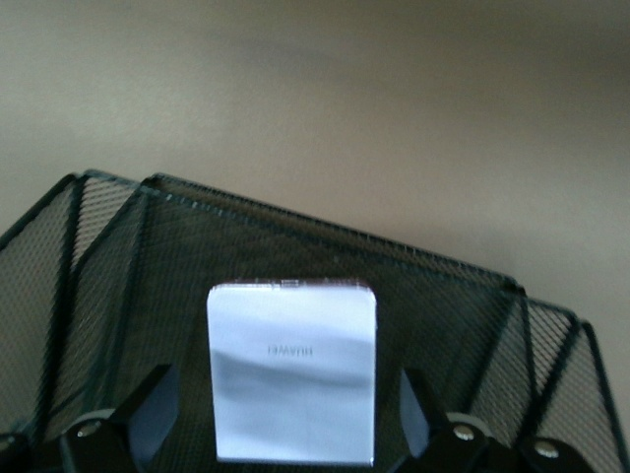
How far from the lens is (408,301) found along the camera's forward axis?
247 mm

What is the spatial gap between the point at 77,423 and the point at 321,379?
91 millimetres

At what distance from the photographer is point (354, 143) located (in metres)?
0.23

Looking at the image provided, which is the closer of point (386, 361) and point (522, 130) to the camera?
point (522, 130)

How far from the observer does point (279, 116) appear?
0.23 m

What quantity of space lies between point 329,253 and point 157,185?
11.6 centimetres

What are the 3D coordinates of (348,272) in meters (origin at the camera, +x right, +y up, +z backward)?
(0.020, -0.022, -0.245)

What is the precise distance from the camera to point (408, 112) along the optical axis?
231mm

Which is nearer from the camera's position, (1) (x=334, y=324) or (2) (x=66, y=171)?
(1) (x=334, y=324)

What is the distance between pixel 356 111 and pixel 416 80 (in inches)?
1.59

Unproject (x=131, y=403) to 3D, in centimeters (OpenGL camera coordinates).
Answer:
(-5.9, -5.3, -12.0)

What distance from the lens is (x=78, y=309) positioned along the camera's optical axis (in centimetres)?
20.1

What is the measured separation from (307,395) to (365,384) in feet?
0.09

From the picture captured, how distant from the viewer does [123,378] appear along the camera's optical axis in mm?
259

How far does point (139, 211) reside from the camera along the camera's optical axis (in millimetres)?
234

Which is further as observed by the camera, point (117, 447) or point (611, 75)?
point (611, 75)

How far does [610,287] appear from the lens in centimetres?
24.5
